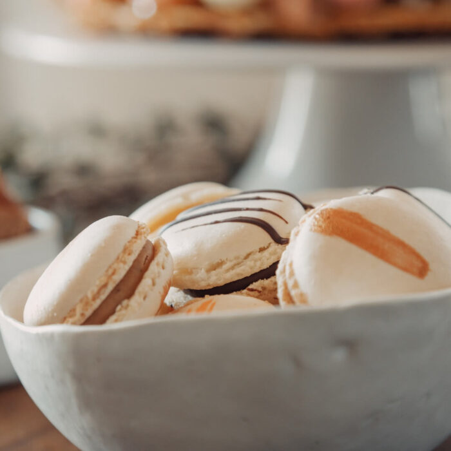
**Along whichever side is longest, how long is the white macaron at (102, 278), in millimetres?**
My estimate is 41 millimetres.

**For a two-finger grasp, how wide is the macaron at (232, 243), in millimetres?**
Close to 43 millimetres.

